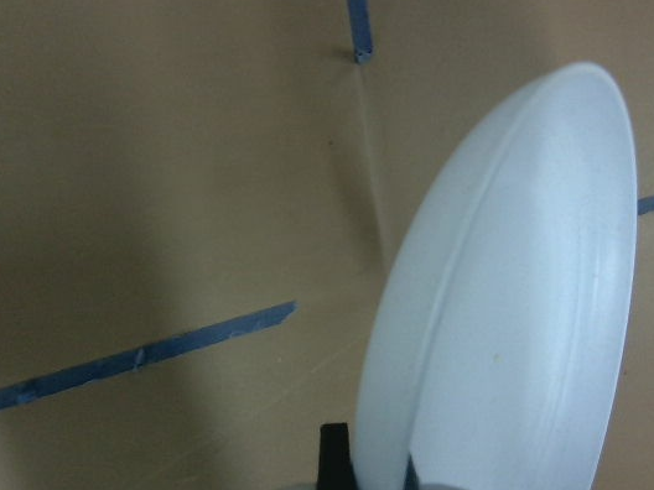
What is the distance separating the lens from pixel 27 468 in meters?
0.268

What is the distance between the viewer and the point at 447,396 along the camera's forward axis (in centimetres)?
19.5

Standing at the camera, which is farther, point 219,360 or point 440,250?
point 219,360

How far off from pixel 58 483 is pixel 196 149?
17.5 centimetres

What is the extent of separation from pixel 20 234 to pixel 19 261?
0.012m

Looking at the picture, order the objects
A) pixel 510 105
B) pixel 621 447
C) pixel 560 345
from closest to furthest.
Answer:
pixel 510 105 → pixel 560 345 → pixel 621 447

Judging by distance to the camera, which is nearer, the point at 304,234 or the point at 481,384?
the point at 481,384

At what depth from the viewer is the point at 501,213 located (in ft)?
0.624

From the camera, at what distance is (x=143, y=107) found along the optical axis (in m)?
0.254

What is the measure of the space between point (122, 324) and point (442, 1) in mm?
223

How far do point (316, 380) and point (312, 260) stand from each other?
0.219ft

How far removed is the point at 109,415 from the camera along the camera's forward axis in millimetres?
276

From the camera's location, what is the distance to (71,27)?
0.785 ft

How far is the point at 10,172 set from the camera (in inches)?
9.53

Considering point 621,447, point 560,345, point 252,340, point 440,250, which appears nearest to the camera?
point 440,250

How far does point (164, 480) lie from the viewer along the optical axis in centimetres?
29.1

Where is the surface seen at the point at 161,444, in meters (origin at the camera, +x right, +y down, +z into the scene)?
(-0.084, 0.101, 0.287)

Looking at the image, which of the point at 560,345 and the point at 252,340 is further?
the point at 252,340

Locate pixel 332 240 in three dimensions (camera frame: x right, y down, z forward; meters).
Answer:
(0.003, -0.002, 0.294)

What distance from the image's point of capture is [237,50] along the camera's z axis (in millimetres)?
263

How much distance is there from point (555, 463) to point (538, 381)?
0.039 m

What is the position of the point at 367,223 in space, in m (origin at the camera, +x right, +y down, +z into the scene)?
(0.021, -0.011, 0.299)

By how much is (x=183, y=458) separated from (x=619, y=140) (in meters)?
0.245
